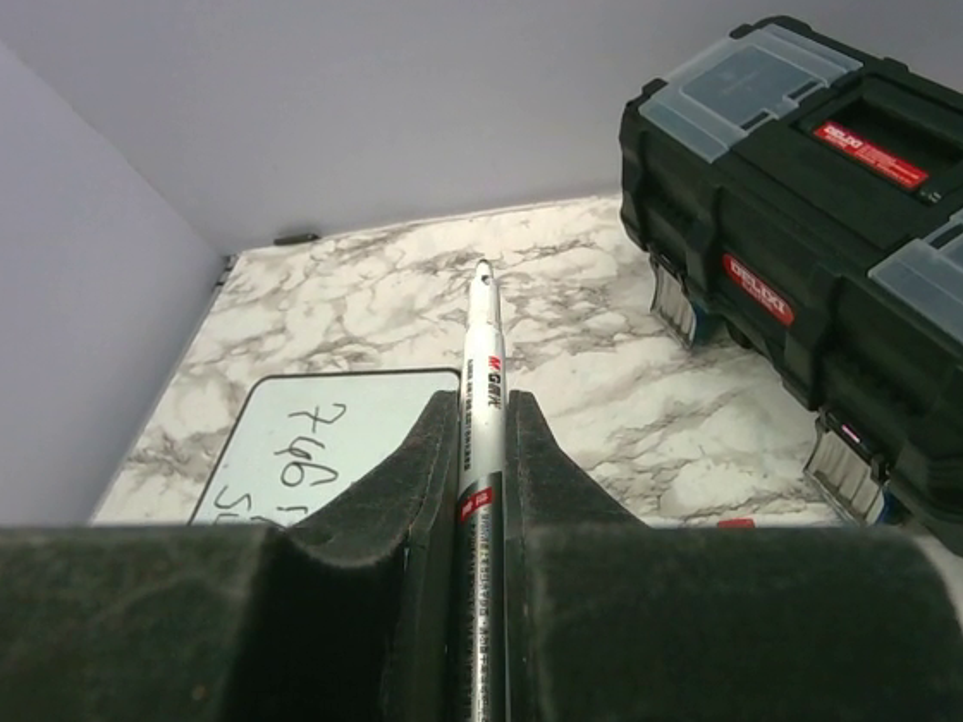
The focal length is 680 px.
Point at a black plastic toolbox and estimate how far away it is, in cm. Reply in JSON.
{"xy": [828, 201], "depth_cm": 43.8}
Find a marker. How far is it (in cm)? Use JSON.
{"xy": [480, 507], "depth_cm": 11.6}
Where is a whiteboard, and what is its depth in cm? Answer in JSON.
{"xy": [312, 434], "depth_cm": 76.0}
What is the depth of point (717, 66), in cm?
56.4
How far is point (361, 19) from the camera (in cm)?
71.3
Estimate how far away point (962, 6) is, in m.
0.59
